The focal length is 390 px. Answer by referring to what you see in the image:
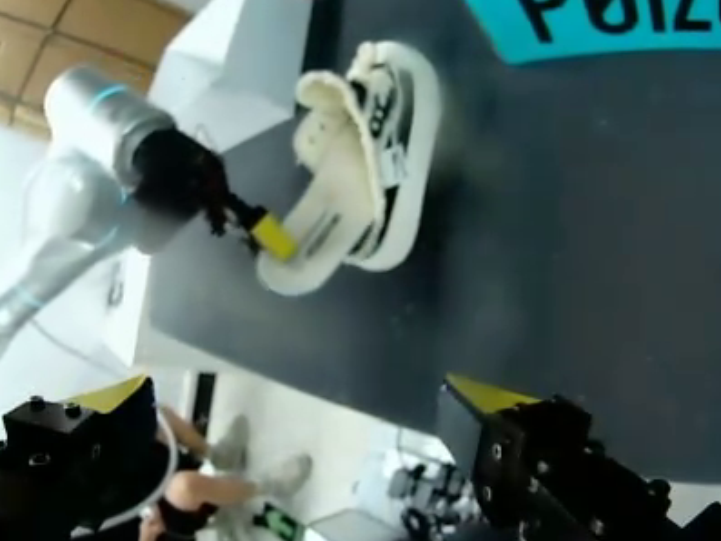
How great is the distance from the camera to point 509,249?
315 millimetres

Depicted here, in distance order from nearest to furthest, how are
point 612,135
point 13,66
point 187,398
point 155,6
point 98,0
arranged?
point 612,135 → point 13,66 → point 98,0 → point 155,6 → point 187,398

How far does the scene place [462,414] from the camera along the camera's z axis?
0.310 feet

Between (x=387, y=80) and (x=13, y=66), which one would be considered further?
(x=13, y=66)

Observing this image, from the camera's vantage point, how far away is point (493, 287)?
1.045 feet

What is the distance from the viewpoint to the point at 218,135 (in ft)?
2.026

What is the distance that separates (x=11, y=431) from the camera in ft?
0.166

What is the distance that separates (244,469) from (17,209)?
4.937 feet

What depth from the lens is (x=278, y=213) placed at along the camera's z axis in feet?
1.727

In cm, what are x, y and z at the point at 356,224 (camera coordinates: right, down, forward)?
(-0.3, -4.0, 33.6)

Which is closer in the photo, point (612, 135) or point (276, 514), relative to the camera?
point (612, 135)

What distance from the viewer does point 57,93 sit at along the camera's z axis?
1.080 feet

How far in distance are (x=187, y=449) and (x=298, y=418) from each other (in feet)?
1.681

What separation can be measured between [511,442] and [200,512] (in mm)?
1419

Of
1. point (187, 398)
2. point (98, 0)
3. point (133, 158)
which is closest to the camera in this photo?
point (133, 158)

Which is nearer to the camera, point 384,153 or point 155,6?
point 384,153

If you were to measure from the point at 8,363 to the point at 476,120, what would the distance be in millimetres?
1736

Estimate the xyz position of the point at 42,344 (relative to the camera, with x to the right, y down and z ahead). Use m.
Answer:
(-1.268, 0.331, 1.151)

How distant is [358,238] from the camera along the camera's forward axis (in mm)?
332

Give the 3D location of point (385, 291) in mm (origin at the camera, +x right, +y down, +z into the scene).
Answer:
(26, 21, 389)

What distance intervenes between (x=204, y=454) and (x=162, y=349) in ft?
1.974

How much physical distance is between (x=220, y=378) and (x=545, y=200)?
1.808 meters

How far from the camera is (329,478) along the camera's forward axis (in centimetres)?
126.4
